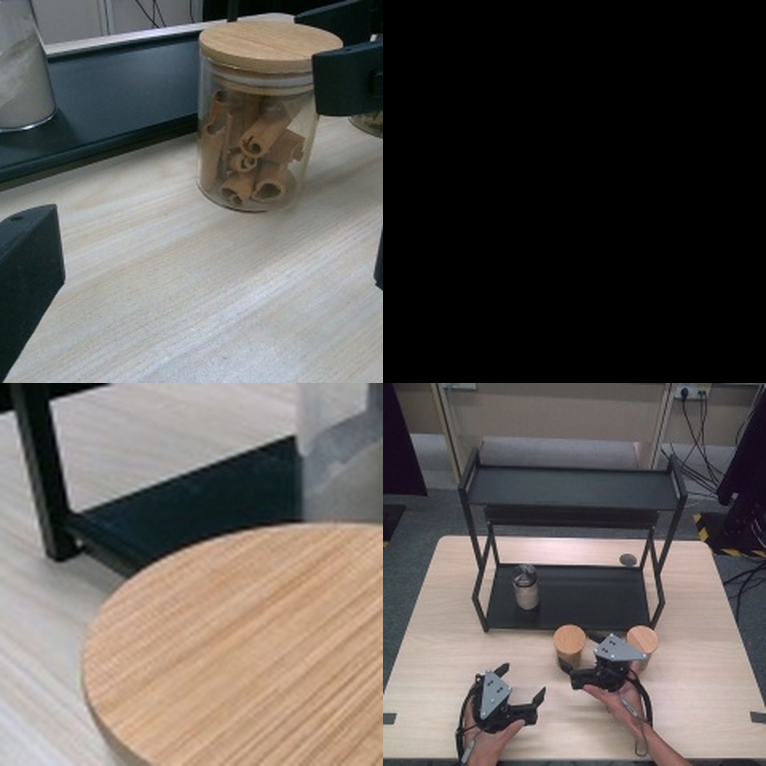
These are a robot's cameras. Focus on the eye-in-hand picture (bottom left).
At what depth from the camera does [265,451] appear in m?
0.366

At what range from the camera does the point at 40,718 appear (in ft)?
0.716

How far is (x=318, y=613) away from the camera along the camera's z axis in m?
0.107

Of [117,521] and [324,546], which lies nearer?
[324,546]

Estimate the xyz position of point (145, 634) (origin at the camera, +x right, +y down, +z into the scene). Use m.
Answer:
(-0.006, 0.008, 0.105)

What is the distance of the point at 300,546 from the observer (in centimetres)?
12.5

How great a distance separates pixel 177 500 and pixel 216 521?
27mm

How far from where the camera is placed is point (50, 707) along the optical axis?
0.729ft

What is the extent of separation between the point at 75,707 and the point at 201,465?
192mm

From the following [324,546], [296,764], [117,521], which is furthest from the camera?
[117,521]

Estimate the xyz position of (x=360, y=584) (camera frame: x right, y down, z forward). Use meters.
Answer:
(0.025, 0.002, 0.113)

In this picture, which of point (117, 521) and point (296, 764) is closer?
point (296, 764)

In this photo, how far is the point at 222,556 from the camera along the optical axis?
12.3cm

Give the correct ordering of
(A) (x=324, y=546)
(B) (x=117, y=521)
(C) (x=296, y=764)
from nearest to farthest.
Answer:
1. (C) (x=296, y=764)
2. (A) (x=324, y=546)
3. (B) (x=117, y=521)

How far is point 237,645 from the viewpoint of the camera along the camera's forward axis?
0.335ft

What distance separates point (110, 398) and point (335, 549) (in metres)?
0.404

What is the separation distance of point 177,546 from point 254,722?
197mm

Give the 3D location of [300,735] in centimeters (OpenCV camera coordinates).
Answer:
(1.2, 1.8, 8.5)

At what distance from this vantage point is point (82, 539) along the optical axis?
294mm

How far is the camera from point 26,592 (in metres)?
0.285

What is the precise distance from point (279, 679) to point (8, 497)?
29.4 centimetres

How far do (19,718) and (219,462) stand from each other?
0.209 metres
